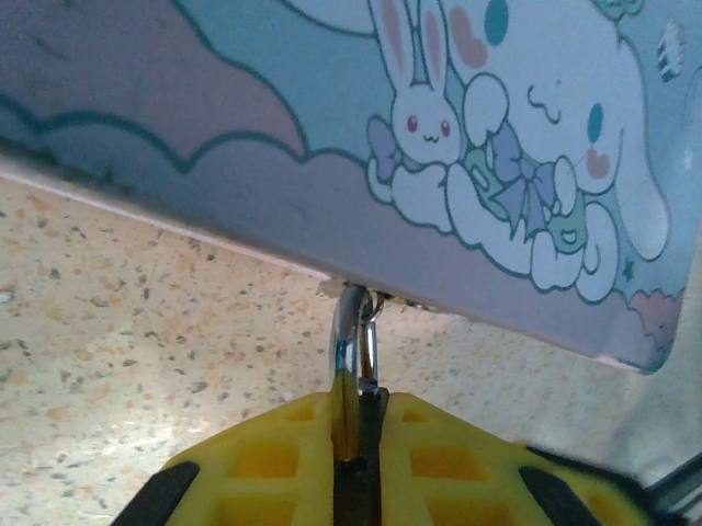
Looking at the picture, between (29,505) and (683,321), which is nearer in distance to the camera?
(29,505)

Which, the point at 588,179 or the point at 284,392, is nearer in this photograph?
the point at 588,179

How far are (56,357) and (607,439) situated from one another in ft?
1.05

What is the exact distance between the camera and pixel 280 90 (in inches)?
1.85

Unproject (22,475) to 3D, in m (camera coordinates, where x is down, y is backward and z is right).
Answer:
(0.051, -0.101, -0.078)

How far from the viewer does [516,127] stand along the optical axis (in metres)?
0.07

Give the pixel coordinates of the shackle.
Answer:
[354,329]

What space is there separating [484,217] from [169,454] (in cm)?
10.8

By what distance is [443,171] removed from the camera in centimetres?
6.2

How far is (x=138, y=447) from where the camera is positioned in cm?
11.5

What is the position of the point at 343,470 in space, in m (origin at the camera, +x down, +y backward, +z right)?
(0.034, -0.070, -0.001)

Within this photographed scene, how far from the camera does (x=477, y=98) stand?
6.4 centimetres

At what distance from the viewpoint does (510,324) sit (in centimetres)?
7.8

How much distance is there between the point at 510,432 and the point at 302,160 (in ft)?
0.70

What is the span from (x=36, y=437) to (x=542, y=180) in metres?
0.13

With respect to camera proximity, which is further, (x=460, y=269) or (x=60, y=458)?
(x=60, y=458)

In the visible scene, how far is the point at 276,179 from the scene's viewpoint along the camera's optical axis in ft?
0.16

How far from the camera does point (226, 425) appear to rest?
0.13 m
